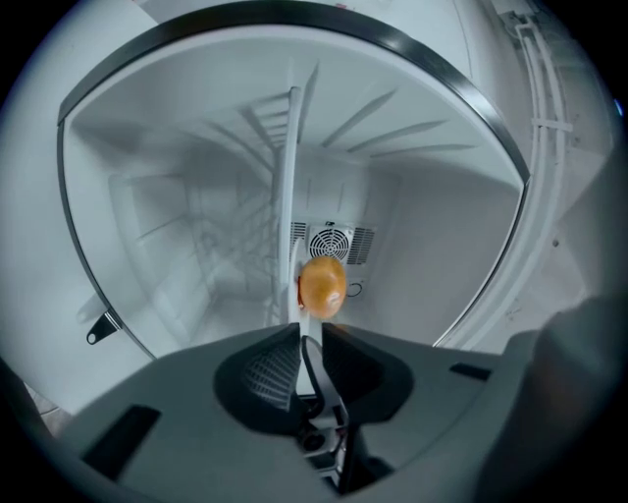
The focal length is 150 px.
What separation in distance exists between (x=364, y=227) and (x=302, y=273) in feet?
0.627

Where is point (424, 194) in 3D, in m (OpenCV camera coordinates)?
(0.191, -0.100, 0.212)

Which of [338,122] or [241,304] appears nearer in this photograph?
[338,122]

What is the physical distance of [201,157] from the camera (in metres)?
0.182

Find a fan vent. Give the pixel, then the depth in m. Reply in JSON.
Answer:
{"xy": [335, 243], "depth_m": 0.297}

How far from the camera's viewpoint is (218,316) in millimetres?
286

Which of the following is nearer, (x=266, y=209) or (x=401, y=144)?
(x=401, y=144)

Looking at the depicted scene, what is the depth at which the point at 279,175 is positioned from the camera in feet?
0.745

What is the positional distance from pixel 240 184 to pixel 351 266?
11.15 inches

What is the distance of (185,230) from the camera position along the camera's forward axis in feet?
0.642

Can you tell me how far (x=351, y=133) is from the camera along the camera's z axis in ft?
0.403

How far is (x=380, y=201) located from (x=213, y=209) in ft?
1.041

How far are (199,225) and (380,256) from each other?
0.381 m

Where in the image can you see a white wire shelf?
(287,168)

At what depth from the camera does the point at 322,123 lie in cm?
10.9

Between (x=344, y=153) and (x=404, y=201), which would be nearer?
(x=344, y=153)

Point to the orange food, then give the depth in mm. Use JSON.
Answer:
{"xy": [322, 287], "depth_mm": 154}

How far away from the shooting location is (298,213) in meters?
0.265

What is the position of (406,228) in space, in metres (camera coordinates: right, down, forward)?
(0.180, -0.045, 0.258)

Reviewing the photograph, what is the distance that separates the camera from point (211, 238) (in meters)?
0.257
